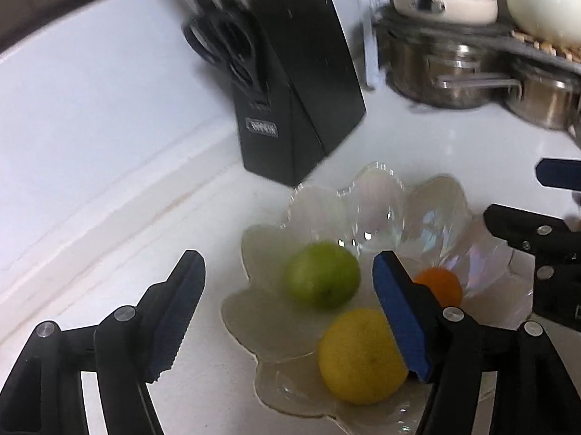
If a grayscale depth render shows close things white and distant things black, which would be whiter, the green apple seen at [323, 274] or the orange seen at [444, 285]?
the orange
Supposing the image were spun a quarter turn four times, would the green apple lie to the left or right of the orange seen at [444, 285]?
left
If the robot finishes with the orange seen at [444, 285] and moves on to the black knife block seen at [315, 106], is its sideways motion in the image to the right or left?
left
If the robot collected items in top-down order as shown in the photo, which of the green apple or the black knife block seen at [315, 106] would be collected earlier?
the black knife block
